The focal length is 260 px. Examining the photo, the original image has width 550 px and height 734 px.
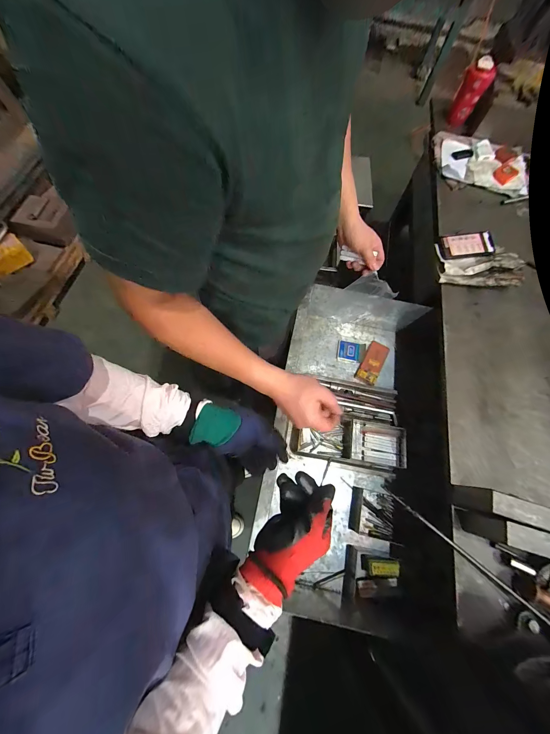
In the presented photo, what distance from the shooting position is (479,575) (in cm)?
50.9

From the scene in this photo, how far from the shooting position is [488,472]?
0.555m

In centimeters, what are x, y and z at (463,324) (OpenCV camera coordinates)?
(50.6, -11.3, 70.1)

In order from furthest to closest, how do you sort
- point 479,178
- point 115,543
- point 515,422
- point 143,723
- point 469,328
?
1. point 479,178
2. point 469,328
3. point 515,422
4. point 143,723
5. point 115,543

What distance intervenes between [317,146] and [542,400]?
0.755 metres

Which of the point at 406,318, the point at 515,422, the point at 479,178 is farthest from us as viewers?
the point at 479,178

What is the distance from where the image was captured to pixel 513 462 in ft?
1.836

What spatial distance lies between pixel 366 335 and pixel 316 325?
6.85 inches

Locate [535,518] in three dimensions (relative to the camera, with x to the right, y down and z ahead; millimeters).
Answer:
(447, 259, 448)

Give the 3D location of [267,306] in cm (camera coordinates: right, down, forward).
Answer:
(-1.7, -13.0, 56.4)

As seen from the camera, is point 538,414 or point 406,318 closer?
point 538,414

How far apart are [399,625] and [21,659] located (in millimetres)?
730

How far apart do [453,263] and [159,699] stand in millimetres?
984

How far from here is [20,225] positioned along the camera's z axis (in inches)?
51.46

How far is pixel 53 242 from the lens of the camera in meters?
1.391

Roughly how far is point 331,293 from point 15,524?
0.779 meters

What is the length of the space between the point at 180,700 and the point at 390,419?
2.329ft

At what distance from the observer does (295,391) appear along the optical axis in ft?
1.297

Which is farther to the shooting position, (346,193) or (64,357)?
(346,193)

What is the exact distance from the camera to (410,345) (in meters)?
0.827

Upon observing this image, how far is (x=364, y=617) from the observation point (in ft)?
2.007

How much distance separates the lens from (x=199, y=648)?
26.0cm
